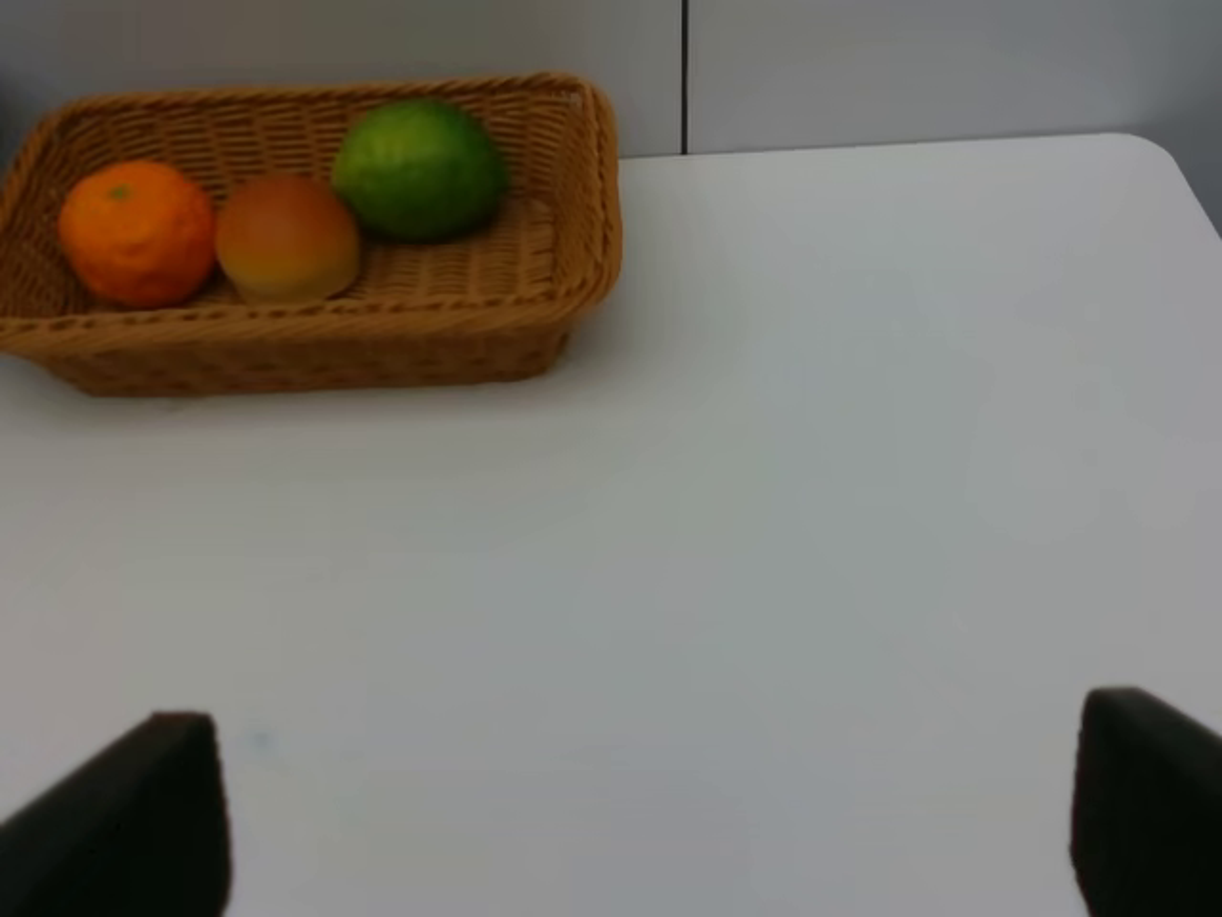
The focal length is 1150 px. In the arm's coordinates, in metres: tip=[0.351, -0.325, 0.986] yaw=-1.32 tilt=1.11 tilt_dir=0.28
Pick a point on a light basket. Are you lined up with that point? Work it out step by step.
Light basket: pixel (594, 191)
Going straight down, the gripper lands: below the picture
Offset right in the picture ≈ -0.023 m
Offset up in the picture ≈ 0.393 m
Picture right, in the arm's axes = (cos(yaw), sin(yaw)) = (cos(-1.32), sin(-1.32)) = (0.248, -0.969)
Picture up, in the arm's axes = (-sin(yaw), cos(yaw)) = (0.969, 0.248)
Move = offset right * picture right + offset up * picture up = -0.023 * (0.248, -0.969) + 0.393 * (0.969, 0.248) = (0.375, 0.120) m
Target = tip + move = (0.351, -0.325) + (0.375, 0.120) = (0.726, -0.205) m
Length of the move = sqrt(0.375^2 + 0.120^2) = 0.394 m
Lined up (within 0.02 m)? 0.394 >= 0.02, so no
